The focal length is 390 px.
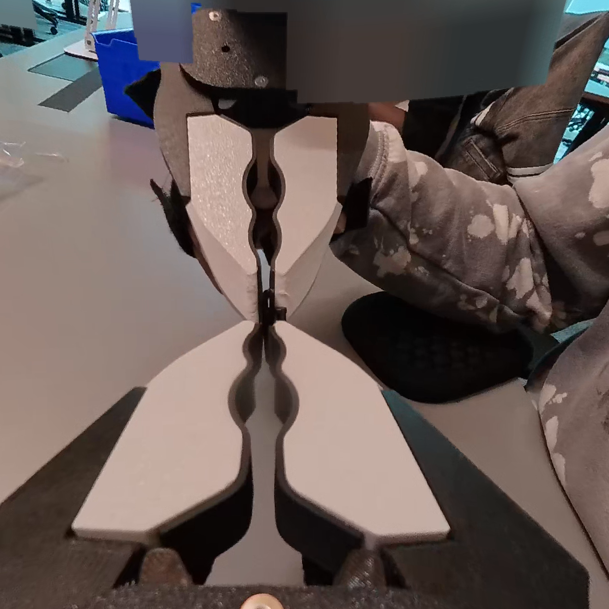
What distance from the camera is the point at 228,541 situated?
68mm

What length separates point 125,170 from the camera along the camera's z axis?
1.683 ft

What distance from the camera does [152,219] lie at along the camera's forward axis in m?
0.435

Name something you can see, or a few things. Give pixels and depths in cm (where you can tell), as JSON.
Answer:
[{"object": "grey bench", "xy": [47, 381], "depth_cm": 24.2}, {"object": "blue bin", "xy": [127, 77]}]

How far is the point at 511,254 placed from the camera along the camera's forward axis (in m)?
0.330

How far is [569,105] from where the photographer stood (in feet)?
2.776

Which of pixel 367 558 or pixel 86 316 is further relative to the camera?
pixel 86 316

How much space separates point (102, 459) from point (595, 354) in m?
0.367

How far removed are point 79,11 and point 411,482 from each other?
5.422 m

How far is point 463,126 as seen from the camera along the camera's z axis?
1007mm

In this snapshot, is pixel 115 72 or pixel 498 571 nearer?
pixel 498 571

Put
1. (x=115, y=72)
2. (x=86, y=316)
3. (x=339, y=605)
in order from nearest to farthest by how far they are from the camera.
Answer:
(x=339, y=605) < (x=86, y=316) < (x=115, y=72)

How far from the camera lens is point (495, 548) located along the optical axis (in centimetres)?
6.0

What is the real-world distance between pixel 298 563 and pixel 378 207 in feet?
0.789

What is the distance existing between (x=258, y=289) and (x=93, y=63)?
100.1cm

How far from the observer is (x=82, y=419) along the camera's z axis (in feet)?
0.750

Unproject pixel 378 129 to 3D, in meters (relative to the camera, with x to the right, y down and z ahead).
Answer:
(0.048, -0.117, 0.292)

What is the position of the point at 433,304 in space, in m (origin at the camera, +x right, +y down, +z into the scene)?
(0.110, 0.004, 0.352)
